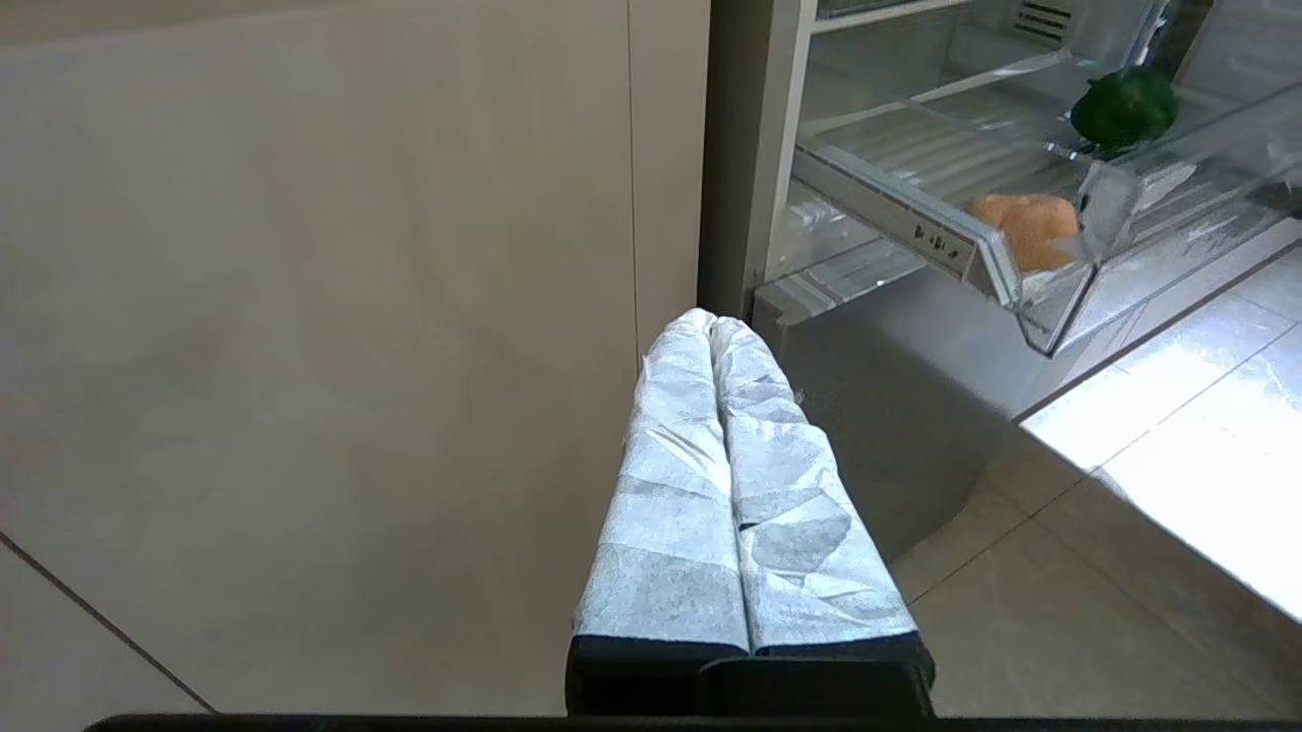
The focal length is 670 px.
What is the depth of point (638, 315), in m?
0.608
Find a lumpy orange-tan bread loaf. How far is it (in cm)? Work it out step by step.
Pixel: (1032, 217)
Opposite edges: (1024, 195), (1024, 270)
Size in the image = 270 − 195 = 75 px
True size ≈ 6.0 cm
Depth = focal length × true size ÷ size in the image = 670 × 6.0 ÷ 75 = 53.6 cm
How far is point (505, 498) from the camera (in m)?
0.662
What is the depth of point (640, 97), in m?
0.469
